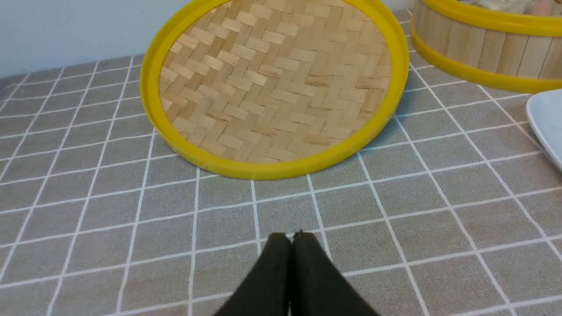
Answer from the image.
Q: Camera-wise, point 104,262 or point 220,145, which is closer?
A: Point 104,262 is the nearer one.
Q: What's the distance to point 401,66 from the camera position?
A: Depth: 0.367 m.
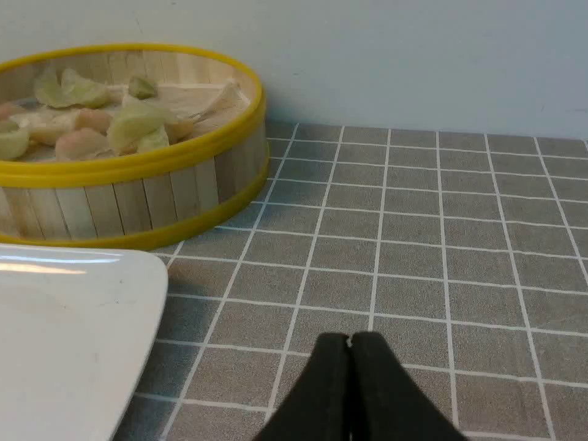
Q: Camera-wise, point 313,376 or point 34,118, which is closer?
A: Point 313,376 is the nearer one.
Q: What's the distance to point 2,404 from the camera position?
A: Depth: 0.283 m.
